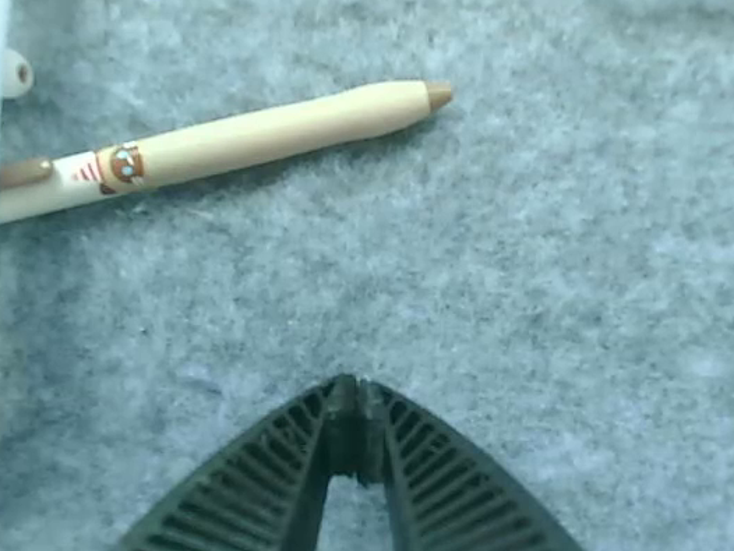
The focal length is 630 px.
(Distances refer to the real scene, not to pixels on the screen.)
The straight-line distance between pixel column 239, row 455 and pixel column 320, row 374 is 3.8 cm.
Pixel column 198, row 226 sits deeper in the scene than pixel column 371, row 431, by 3.2 cm.
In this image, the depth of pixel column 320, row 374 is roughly 13.8 cm.
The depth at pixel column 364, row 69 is 14.7 cm.
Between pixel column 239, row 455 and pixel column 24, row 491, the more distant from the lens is pixel column 24, row 491.
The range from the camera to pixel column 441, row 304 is 13.8 cm.
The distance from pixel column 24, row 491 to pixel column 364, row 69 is 12.1 cm.
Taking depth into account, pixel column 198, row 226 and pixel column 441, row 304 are 5.8 cm apart.
